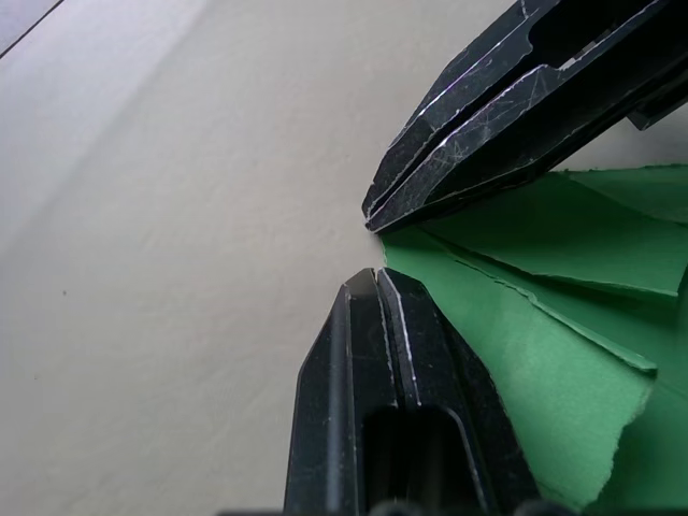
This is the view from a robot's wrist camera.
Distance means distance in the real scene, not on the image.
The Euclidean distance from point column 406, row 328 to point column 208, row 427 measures 5.3 centimetres.
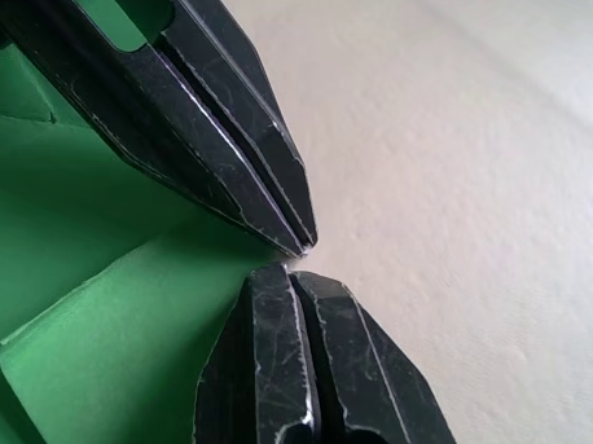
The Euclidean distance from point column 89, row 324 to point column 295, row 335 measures 4.4 centimetres.
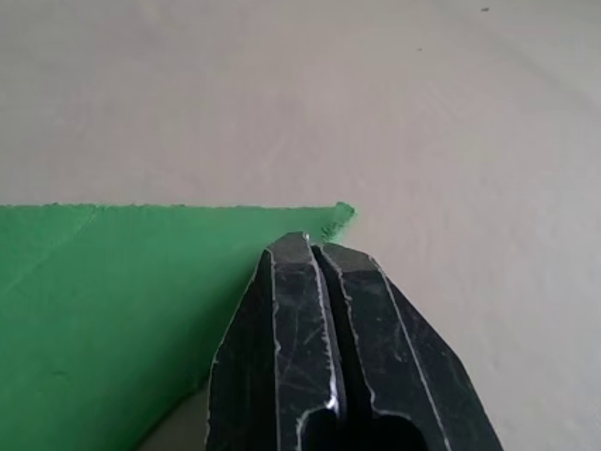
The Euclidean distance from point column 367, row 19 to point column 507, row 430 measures 10.2 centimetres.
